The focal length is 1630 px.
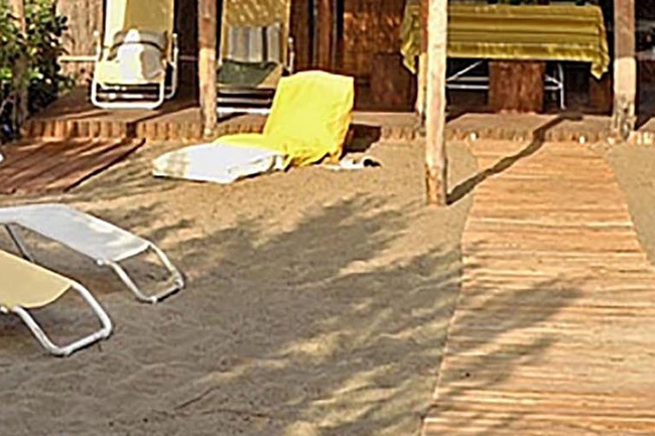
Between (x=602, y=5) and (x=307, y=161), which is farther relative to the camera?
(x=602, y=5)

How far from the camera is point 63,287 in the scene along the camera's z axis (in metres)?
6.23

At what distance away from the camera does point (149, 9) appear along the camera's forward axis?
516 inches

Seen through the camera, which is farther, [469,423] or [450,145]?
[450,145]

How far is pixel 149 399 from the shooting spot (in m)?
5.64

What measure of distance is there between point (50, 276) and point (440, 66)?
152 inches

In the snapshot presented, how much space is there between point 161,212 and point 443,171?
163 centimetres

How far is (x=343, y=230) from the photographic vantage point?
340 inches

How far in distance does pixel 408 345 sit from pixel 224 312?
2.93 feet

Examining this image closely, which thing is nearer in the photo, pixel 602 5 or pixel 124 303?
pixel 124 303

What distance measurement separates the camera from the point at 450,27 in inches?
475

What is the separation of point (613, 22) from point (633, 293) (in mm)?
6461

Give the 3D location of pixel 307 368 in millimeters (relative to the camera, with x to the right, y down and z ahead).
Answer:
(-75, 554, 6081)

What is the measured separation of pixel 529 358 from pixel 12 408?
1.94 m

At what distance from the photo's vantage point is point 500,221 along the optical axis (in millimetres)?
8845

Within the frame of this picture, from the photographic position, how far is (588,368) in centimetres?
605

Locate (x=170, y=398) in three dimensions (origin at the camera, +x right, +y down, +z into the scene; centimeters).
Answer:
(-54, 62, 566)

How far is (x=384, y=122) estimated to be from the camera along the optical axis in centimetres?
1204

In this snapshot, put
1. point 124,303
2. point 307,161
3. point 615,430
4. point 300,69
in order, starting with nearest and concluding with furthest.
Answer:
point 615,430
point 124,303
point 307,161
point 300,69

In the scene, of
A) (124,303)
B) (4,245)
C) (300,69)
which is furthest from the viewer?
(300,69)

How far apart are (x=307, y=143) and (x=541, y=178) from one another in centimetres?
148

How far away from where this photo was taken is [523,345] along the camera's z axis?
6.37 meters

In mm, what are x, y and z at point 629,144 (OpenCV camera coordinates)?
(2087, -516, 11466)
